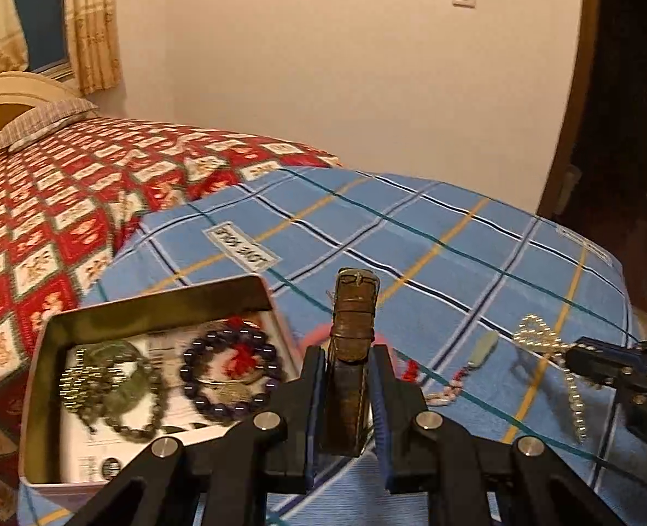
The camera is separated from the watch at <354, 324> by 127 mm.
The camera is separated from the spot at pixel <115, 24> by 1463 mm.
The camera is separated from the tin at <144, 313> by 246 mm.
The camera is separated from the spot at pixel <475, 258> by 341 mm.
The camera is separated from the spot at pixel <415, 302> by 298 mm.
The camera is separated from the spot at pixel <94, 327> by 233 mm.
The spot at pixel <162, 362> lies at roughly 240 mm from the camera.
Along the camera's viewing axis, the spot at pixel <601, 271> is 308 mm out.
